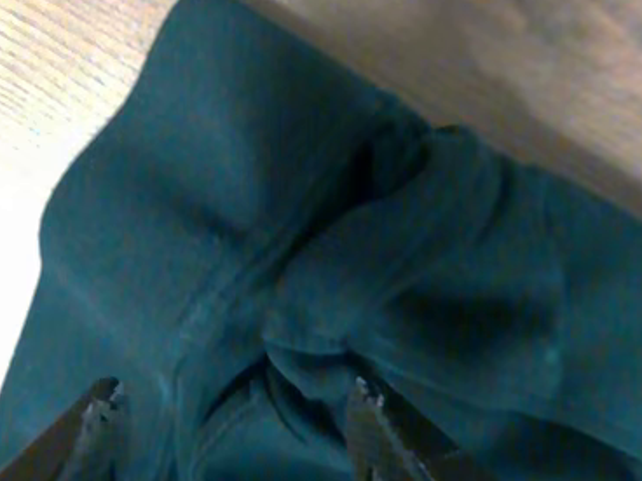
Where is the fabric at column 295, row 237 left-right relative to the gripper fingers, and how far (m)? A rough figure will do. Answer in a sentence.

I'd say 0.02 m to the right.

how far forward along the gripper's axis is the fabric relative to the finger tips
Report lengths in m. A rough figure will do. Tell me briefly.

About 0.09 m along the axis.

